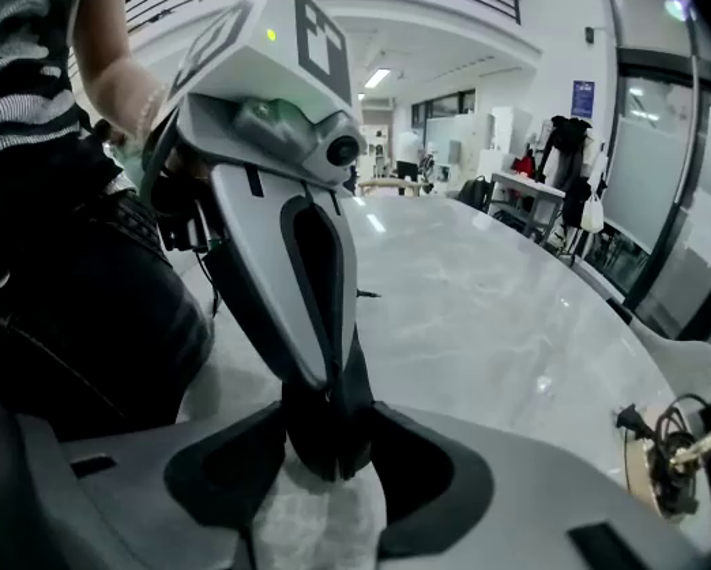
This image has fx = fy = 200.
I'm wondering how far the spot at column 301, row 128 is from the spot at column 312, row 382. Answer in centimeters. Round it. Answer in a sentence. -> From the spot at column 312, row 382 to the spot at column 301, row 128 it is 14cm.
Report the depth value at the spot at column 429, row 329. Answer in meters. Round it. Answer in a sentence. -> In this image, the depth of the spot at column 429, row 329 is roughly 0.22m.
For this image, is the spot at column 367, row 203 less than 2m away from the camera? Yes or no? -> yes
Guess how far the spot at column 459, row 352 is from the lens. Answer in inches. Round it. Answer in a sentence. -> The spot at column 459, row 352 appears at a camera distance of 8in.
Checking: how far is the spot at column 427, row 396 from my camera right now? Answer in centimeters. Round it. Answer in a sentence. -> Along the camera's viewing axis, the spot at column 427, row 396 is 16cm out.
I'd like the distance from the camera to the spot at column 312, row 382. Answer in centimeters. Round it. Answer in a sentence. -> The spot at column 312, row 382 is at a depth of 10cm.
